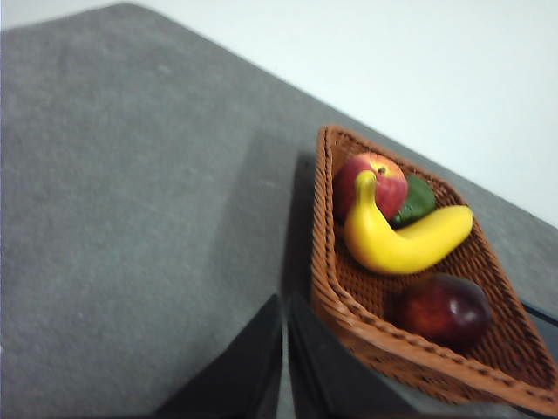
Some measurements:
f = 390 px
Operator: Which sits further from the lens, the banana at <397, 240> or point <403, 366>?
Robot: banana at <397, 240>
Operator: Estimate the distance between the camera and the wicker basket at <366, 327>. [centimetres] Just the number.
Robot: 22.5
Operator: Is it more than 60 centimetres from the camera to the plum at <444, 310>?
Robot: No
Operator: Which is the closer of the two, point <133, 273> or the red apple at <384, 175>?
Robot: point <133, 273>
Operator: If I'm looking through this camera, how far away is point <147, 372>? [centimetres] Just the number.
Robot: 21.0
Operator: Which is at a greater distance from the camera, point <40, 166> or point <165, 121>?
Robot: point <165, 121>
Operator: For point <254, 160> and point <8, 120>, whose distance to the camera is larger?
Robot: point <254, 160>
